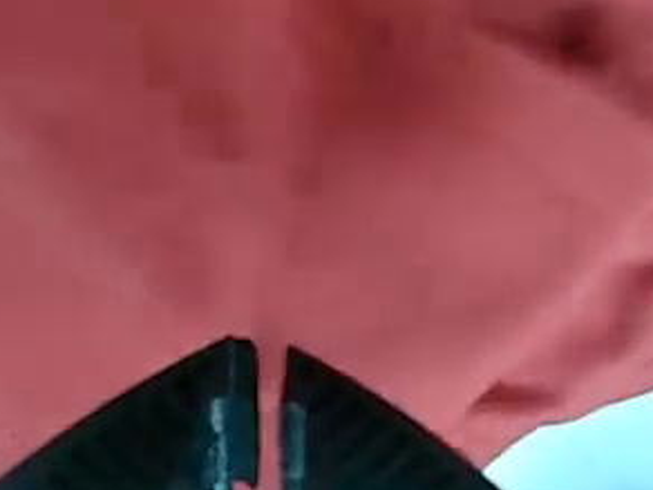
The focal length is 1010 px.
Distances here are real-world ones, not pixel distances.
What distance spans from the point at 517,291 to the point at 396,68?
0.039 m

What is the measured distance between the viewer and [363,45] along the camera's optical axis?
0.468 ft

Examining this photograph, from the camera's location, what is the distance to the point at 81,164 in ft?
0.515

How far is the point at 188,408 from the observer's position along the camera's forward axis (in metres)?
0.120

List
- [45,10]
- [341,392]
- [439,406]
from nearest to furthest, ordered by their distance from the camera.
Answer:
[341,392] → [45,10] → [439,406]

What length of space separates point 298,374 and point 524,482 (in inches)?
2.71

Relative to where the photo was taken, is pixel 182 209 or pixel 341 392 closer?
pixel 341 392

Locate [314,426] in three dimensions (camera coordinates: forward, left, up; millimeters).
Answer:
(118, 1, -21)

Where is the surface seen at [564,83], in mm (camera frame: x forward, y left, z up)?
(141, -33, 22)

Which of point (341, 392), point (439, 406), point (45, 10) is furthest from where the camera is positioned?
point (439, 406)

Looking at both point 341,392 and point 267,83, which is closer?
point 341,392

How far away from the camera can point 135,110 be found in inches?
5.99

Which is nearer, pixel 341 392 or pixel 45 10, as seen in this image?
pixel 341 392

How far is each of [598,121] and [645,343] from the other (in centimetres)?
3.9

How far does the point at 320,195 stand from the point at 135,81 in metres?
0.033

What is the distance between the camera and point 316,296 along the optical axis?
0.535 ft

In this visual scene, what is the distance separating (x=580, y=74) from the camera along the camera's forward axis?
0.140 metres

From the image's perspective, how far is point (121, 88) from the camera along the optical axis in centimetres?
15.0

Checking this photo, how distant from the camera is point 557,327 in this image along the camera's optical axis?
159 mm

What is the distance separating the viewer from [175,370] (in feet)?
0.422

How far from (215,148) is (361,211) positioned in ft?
0.080

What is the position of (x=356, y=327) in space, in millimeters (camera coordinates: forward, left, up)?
(163, -5, -13)
